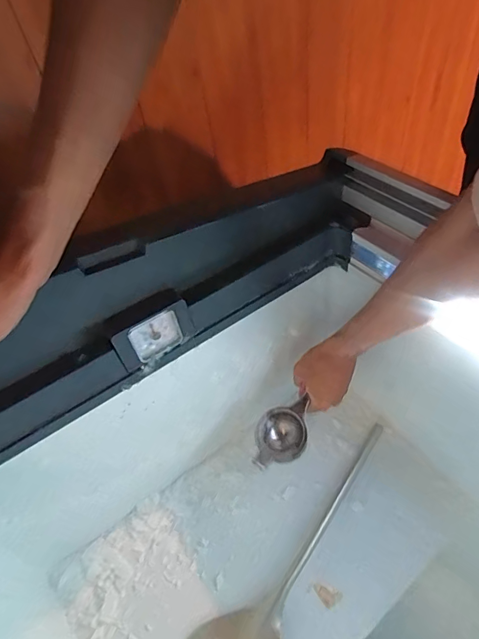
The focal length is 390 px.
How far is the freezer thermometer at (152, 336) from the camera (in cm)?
40.1
